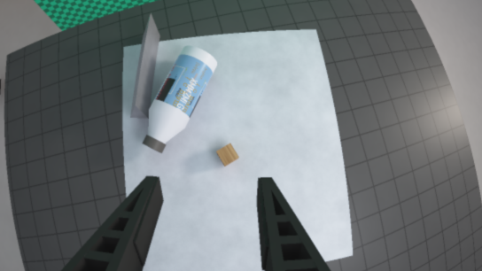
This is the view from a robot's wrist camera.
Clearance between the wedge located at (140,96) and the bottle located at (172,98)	0.8 cm
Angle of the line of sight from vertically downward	11°
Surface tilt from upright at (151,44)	0°
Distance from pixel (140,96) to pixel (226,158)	13.8 cm
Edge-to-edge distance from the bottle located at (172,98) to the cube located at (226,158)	5.2 cm
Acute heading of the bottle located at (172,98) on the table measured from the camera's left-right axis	66°
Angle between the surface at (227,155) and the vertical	90°
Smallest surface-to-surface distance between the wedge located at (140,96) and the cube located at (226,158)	11.2 cm
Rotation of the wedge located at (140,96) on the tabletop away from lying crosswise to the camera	88°
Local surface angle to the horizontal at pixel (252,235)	0°
